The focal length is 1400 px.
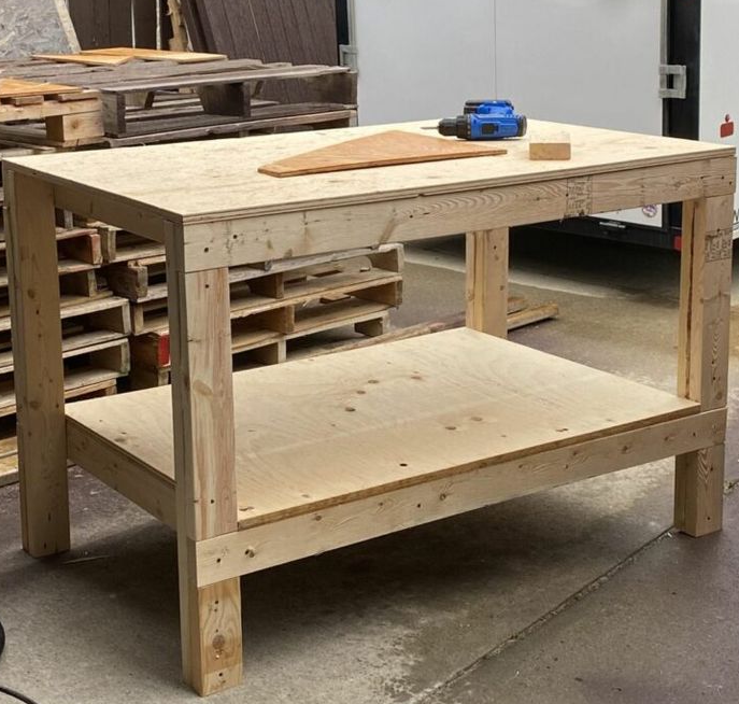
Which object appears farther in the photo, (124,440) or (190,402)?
(124,440)

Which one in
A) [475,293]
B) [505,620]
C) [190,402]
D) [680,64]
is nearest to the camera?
[190,402]

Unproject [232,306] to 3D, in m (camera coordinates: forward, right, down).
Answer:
(5.24, -0.51, -0.17)

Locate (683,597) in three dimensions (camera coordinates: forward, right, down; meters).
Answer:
(3.72, 0.83, 0.65)

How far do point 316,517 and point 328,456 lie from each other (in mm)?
312

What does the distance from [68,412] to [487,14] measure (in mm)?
3816

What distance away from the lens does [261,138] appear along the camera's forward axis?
412 centimetres

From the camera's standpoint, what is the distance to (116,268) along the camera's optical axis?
501 centimetres

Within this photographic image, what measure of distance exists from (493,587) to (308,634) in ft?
1.83

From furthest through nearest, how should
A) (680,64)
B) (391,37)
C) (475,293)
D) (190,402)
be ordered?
(391,37), (680,64), (475,293), (190,402)

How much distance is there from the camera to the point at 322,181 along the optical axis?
11.0 feet

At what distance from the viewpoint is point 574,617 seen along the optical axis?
363cm

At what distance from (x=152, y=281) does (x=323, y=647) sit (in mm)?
2096

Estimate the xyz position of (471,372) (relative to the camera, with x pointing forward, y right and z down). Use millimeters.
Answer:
(4305, 313, 64)

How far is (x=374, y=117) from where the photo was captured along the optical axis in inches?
302

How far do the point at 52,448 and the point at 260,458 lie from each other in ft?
2.25

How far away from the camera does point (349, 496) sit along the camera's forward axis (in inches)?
132

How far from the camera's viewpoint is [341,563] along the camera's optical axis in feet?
13.1

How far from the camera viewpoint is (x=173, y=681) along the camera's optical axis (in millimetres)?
3330

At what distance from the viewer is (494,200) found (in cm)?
344

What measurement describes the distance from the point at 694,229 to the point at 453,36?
353 centimetres

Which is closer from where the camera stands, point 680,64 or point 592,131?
point 592,131

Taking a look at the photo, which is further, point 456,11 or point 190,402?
point 456,11
